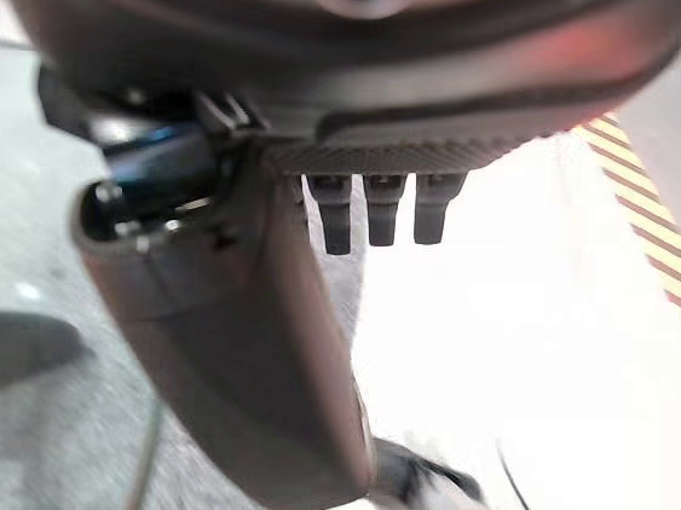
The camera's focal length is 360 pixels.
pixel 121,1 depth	1.5 in.
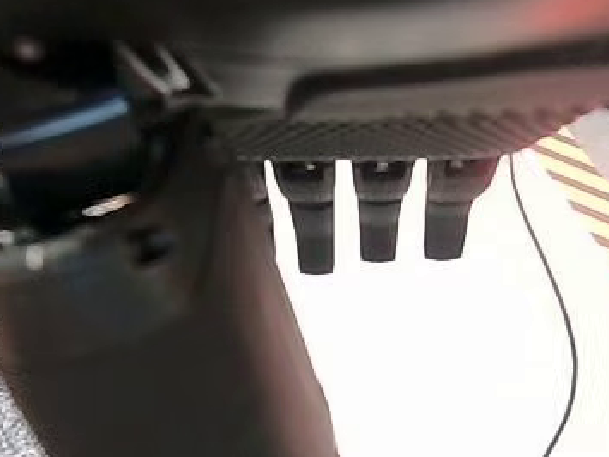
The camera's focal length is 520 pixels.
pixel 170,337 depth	1.8 in.
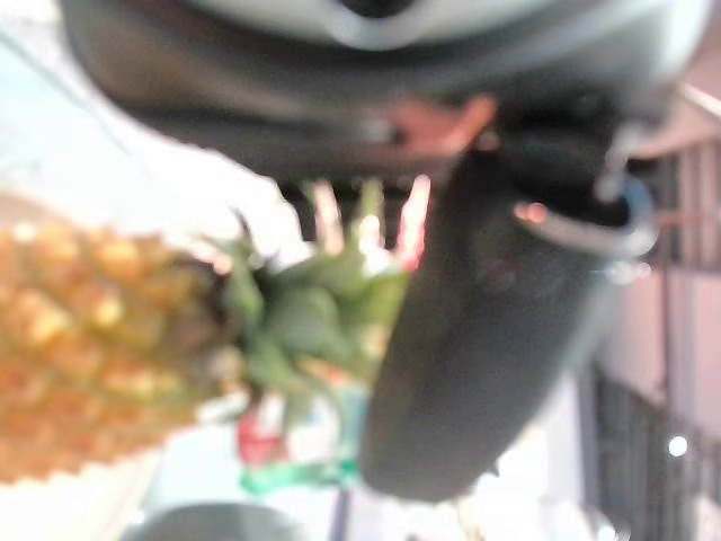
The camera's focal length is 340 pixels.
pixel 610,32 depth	1.5 in.
